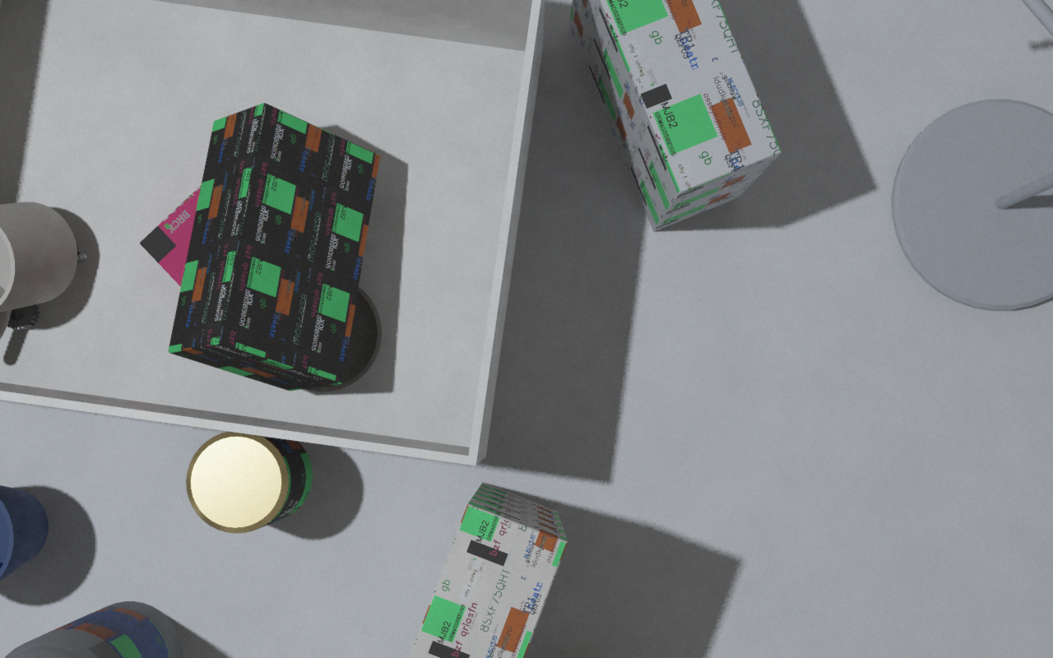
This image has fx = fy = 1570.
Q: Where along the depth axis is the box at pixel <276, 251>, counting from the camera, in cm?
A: ~102.1 cm.
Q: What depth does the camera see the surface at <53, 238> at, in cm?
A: ~107.6 cm.
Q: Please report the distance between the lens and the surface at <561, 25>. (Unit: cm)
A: ~114.9 cm.
